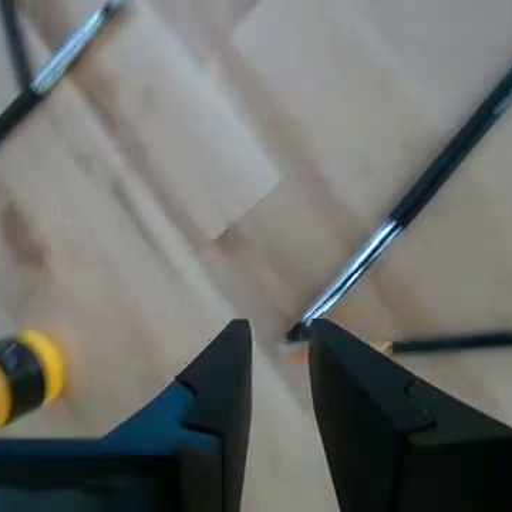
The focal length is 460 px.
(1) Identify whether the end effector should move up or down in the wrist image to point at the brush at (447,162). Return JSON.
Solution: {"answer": "up"}
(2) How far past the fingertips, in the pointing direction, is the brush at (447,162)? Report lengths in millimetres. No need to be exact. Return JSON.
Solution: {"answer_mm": 35}
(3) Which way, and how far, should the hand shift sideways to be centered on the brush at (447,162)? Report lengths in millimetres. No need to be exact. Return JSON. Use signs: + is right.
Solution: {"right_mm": 47}
